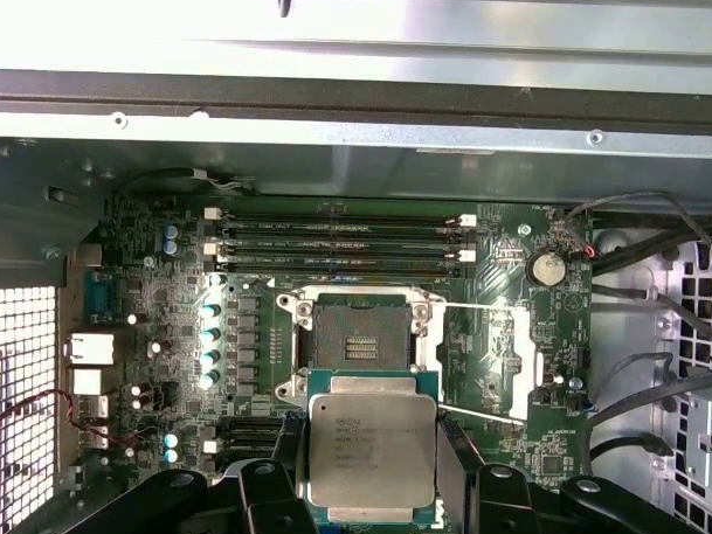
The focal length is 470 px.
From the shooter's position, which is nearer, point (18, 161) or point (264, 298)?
point (18, 161)

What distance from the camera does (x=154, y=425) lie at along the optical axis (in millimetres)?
276

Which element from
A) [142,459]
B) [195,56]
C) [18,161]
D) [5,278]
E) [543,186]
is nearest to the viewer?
[18,161]

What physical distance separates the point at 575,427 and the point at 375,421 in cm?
19.7

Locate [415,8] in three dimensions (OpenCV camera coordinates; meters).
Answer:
(0.040, -0.174, 0.315)

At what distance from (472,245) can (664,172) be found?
0.111 m

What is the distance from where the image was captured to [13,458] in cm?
20.4

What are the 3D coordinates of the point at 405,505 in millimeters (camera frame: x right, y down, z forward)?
(16, 79, 152)

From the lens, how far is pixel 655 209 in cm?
29.9

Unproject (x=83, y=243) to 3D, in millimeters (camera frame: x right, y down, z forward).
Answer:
(-151, -13, 253)

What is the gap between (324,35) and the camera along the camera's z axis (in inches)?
12.25

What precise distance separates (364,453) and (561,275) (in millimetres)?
189

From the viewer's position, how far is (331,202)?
11.16 inches

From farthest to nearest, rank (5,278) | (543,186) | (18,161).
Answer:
(543,186)
(5,278)
(18,161)

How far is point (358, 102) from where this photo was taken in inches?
5.22

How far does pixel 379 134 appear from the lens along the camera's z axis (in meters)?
0.134

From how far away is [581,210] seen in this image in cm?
26.3

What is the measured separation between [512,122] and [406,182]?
0.110 m

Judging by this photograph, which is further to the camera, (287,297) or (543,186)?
(287,297)

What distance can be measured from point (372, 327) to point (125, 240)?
0.523 feet

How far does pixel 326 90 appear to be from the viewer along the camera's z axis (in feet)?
0.434

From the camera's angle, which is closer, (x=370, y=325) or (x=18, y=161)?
(x=18, y=161)

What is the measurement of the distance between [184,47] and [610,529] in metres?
0.334
